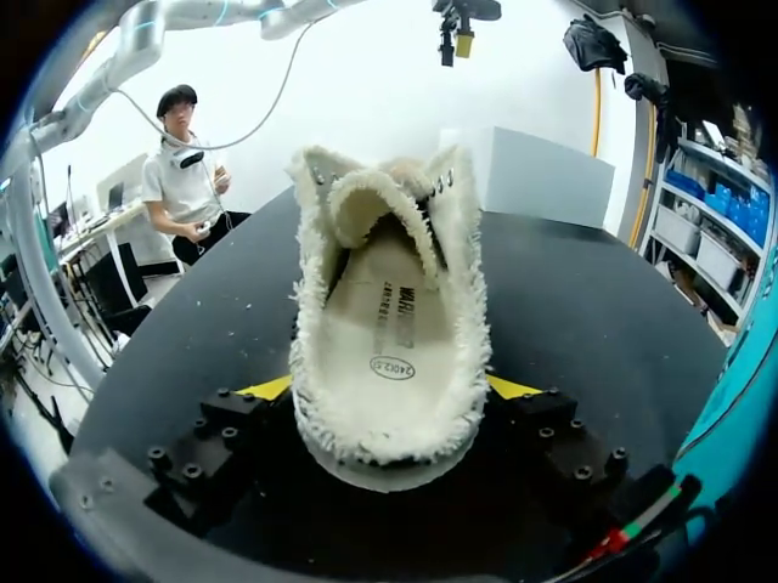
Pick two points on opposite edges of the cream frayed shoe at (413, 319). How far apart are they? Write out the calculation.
Real size ≈ 6.5 cm
Endpoints: (297, 319), (485, 319)
Size in the image = 485 - 297 = 188 px
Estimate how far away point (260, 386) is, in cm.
8.4
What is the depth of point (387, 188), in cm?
11.2
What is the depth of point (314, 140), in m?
1.157
